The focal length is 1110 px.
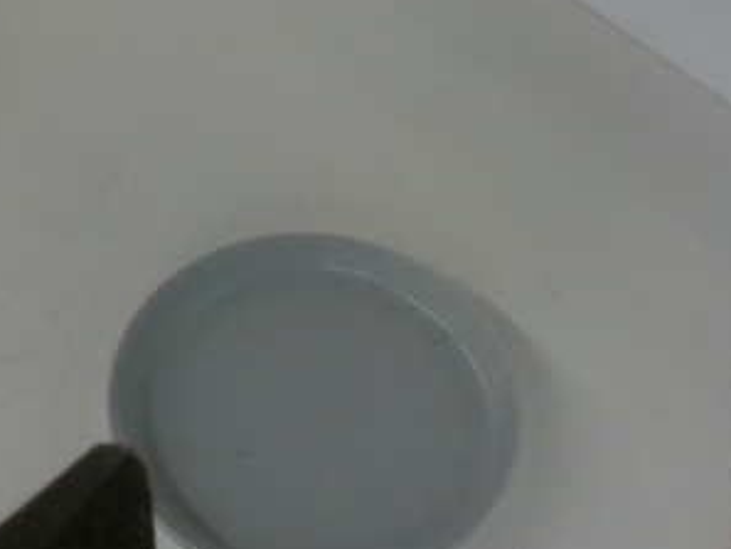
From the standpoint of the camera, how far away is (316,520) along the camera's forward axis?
1.632 ft

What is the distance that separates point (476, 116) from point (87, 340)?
0.263m

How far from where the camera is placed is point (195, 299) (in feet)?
1.800

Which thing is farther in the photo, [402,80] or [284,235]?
[402,80]

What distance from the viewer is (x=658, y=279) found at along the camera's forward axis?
1.988ft

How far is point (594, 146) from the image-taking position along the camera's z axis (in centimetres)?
65.7

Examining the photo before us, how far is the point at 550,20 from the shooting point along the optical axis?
721mm

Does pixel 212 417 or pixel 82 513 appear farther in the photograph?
pixel 212 417

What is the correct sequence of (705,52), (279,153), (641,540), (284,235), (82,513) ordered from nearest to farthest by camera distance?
(82,513), (641,540), (284,235), (279,153), (705,52)

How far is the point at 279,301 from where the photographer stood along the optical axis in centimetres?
56.0

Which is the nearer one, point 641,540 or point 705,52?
point 641,540

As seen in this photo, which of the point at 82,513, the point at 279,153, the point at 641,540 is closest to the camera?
the point at 82,513

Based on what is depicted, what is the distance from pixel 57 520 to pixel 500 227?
525mm

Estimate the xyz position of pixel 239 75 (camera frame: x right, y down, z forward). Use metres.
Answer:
(-0.074, -0.117, 0.651)

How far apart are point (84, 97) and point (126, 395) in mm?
200

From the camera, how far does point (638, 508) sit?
0.525 m

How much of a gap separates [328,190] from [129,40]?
0.159 metres

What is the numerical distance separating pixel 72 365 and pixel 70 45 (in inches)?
8.44

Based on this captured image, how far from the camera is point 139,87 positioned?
0.636 meters

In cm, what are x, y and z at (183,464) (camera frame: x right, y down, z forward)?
(-8.1, 8.4, 50.5)

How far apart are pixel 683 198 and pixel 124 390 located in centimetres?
33.7

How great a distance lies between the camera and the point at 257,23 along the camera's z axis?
26.72 inches

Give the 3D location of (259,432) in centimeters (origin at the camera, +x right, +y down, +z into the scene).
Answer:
(-4.9, 7.2, 51.9)
